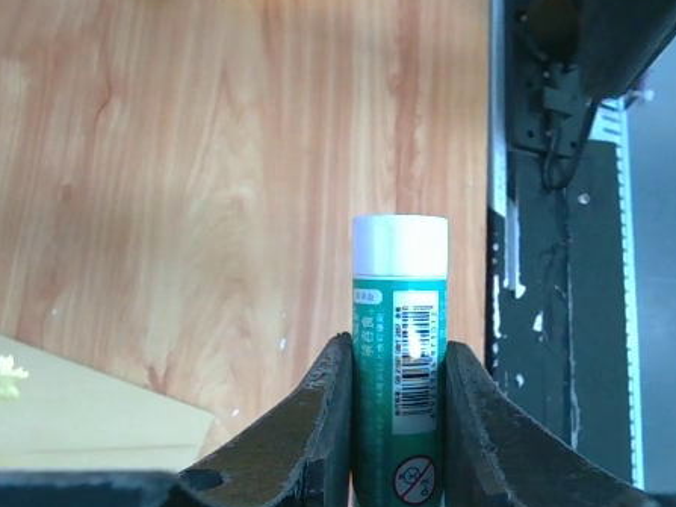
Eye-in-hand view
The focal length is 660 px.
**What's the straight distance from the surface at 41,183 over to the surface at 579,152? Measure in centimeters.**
35.8

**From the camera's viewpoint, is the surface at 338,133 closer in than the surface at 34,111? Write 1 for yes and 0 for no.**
0

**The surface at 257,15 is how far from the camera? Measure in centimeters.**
42.4

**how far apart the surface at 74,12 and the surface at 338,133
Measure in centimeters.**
16.2

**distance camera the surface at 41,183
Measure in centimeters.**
36.0

